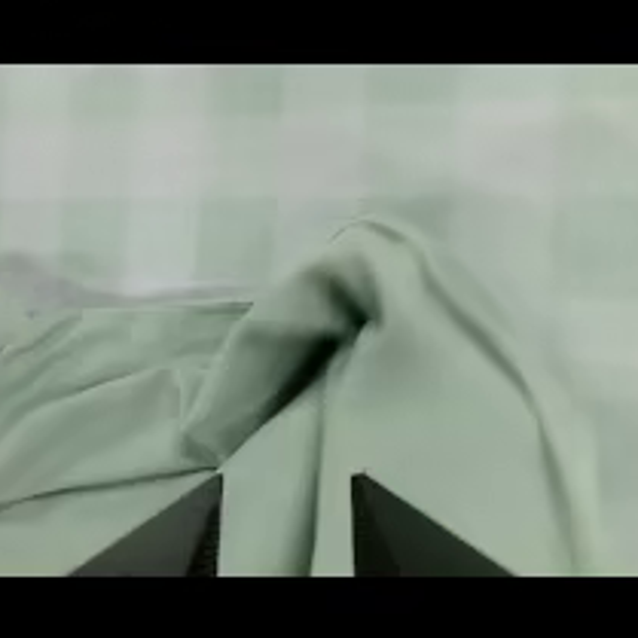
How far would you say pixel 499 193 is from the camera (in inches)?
11.24

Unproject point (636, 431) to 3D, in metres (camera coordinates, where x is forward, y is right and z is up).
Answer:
(0.264, 0.117, -0.042)

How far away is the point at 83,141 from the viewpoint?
34.9 cm

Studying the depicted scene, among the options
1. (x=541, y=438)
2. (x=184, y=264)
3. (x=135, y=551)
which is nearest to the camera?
(x=135, y=551)

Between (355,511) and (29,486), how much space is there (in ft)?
0.618

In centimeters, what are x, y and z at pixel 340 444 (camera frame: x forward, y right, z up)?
(26.5, 0.8, -4.8)

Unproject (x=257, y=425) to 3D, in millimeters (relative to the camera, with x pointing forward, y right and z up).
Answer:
(285, -25, -44)

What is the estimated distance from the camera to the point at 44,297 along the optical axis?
0.346m

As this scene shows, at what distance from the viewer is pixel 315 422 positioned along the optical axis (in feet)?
0.883

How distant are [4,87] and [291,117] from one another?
16.4cm

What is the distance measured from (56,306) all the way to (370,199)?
6.43 inches

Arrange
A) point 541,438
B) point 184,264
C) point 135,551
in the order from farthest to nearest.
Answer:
point 184,264, point 541,438, point 135,551

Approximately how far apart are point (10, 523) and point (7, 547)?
0.014 metres

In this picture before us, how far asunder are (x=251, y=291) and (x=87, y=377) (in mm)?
85

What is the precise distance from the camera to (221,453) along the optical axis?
0.937ft

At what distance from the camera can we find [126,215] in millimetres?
339

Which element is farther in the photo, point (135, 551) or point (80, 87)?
point (80, 87)

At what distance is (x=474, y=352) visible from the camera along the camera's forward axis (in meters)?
0.269

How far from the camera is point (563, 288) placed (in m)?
0.276

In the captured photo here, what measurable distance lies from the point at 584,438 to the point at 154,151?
0.751 ft

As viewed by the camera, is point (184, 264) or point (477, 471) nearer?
point (477, 471)

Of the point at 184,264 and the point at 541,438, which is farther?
the point at 184,264

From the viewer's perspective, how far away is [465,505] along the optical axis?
0.866 feet
